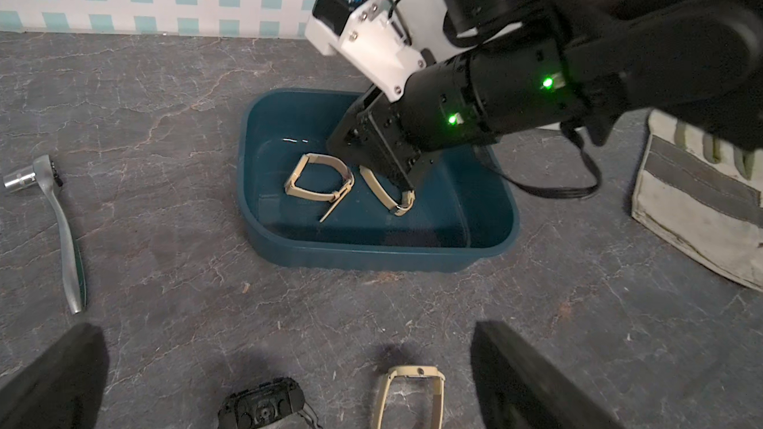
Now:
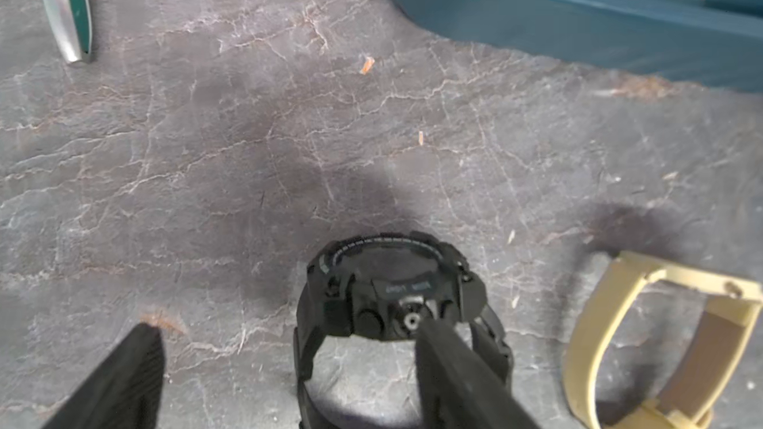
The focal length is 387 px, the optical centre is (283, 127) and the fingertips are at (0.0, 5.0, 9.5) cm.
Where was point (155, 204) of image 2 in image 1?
[123, 398]
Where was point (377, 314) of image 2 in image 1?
[250, 414]
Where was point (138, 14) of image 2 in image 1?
[113, 278]
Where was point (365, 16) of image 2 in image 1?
[243, 260]
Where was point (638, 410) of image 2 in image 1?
out of view
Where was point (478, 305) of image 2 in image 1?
[300, 402]
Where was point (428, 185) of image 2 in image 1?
[285, 352]
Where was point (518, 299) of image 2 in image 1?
[343, 414]
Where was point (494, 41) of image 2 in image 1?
[307, 265]
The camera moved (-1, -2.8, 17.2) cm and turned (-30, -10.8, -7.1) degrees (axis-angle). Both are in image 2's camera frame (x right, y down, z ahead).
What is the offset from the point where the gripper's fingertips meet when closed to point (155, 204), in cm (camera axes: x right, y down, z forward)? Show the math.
Match in image 1: (123, 398)
Lens distortion: small, but non-square pixels can throw off triangulation
Estimated depth ≈ 16.8 cm
Right of the camera ≈ -5.6 cm
Down from the camera ≈ 3.1 cm
Offset = (right, down, depth) - fingertips = (-5.6, 3.1, 16.8) - (0.0, 5.0, 9.5) = (-5.6, -1.9, 7.3) cm
Between the fingers? no
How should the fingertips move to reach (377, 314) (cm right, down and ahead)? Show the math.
Match in image 1: (250, 414)
Lens distortion: small, but non-square pixels can throw off triangulation
Estimated depth ≈ 11.5 cm
Right of the camera ≈ 2.8 cm
Down from the camera ≈ 5.2 cm
Offset = (right, down, depth) - fingertips = (2.8, 5.2, 11.5) - (0.0, 5.0, 9.5) = (2.8, 0.2, 2.0) cm
Between the fingers? no
